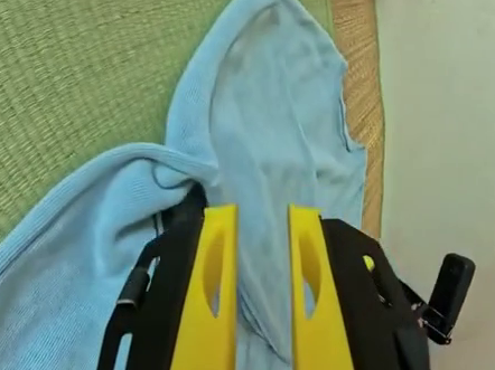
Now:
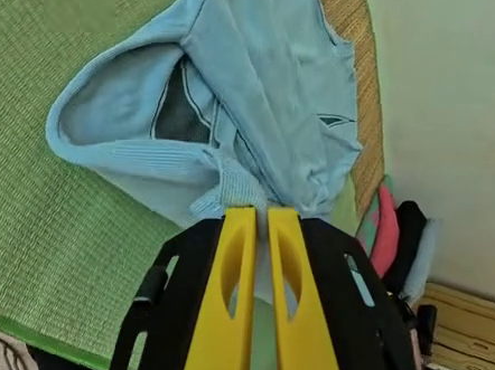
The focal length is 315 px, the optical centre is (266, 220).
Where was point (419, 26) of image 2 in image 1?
[434, 131]
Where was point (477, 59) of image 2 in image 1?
[491, 168]
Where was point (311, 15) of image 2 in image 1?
[332, 116]
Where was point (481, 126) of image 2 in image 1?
[486, 238]
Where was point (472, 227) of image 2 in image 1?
[465, 339]
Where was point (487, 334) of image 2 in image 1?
out of view
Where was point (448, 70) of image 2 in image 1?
[459, 179]
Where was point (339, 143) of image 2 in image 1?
hidden
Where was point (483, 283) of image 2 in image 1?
out of view
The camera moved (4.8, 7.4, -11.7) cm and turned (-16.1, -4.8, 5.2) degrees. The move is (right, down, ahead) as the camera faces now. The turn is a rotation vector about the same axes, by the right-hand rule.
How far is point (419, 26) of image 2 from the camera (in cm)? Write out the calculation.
In image 1: (434, 131)
Lens distortion: too large to triangulate
Depth by eye ≈ 76.8 cm
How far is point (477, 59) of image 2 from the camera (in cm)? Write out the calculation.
In image 1: (491, 168)
Lens distortion: too large to triangulate
Depth by eye ≈ 74.4 cm
